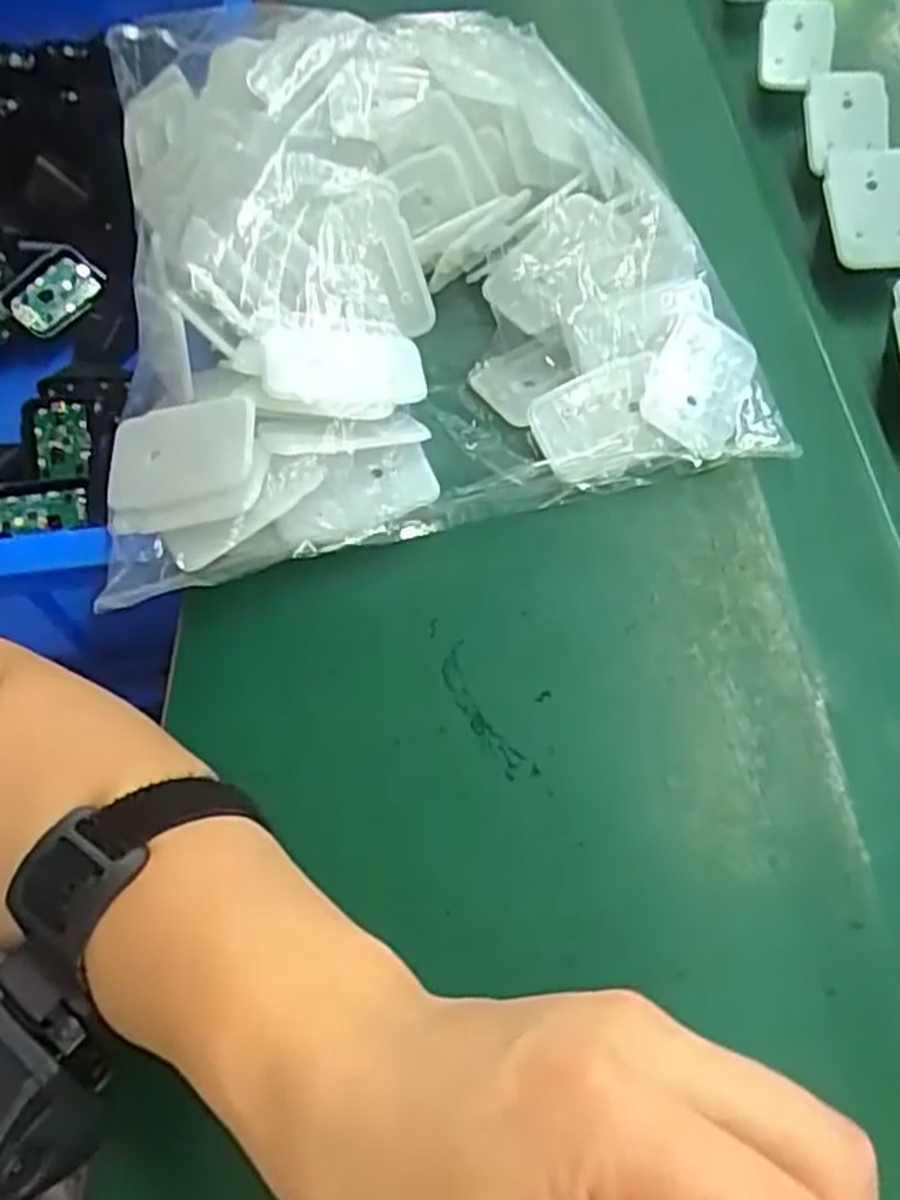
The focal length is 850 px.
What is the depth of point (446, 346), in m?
0.360
